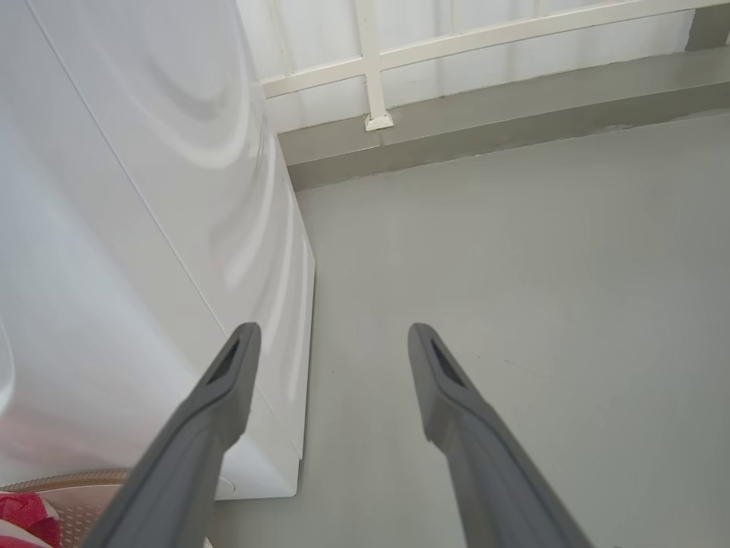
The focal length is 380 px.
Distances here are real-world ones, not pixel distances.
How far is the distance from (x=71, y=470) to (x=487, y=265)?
2.096 feet

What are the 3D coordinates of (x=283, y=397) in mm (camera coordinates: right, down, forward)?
(-92, 139, 409)

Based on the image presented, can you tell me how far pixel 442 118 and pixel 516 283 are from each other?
53.8 centimetres

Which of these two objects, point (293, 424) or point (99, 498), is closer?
point (99, 498)

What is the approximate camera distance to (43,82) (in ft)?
0.465

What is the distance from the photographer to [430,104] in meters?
1.041

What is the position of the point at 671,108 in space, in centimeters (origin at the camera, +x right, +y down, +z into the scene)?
(70.6, -38.3, 91.2)

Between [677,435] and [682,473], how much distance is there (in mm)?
43

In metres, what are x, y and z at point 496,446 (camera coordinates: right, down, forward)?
(0.023, 0.030, 0.067)

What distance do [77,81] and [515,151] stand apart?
963mm

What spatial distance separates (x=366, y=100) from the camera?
0.973 metres

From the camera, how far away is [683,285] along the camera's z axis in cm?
56.7

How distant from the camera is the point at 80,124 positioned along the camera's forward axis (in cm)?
16.1

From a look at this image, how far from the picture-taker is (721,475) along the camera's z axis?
38.3cm

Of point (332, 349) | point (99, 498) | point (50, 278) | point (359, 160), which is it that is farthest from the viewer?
point (359, 160)

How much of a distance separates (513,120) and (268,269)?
75.9 centimetres

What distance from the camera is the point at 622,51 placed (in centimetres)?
102.0

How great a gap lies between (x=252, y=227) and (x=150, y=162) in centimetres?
17.2

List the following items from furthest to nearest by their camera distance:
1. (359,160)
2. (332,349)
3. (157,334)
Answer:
(359,160) > (332,349) > (157,334)

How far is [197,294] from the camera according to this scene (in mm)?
251

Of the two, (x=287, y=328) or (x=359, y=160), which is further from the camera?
(x=359, y=160)

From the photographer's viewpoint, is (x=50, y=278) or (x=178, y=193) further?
(x=178, y=193)

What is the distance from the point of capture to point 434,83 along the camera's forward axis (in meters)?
1.043
